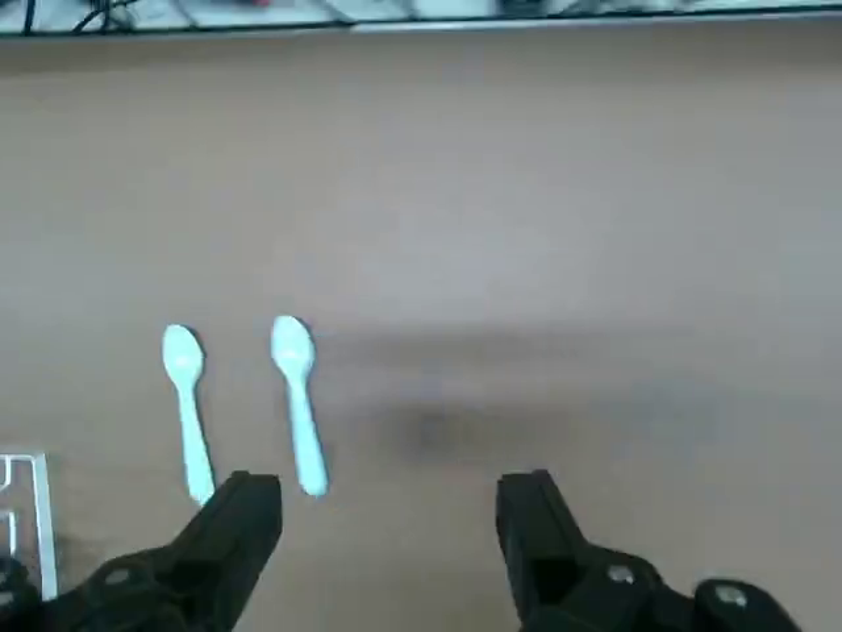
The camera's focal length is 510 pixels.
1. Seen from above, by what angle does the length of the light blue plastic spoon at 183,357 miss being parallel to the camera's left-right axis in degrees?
82
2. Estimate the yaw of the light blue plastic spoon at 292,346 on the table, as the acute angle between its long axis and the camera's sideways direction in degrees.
85
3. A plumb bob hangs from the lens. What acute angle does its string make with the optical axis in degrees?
4
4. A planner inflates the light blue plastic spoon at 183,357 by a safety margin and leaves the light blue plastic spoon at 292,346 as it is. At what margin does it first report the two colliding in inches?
2.4
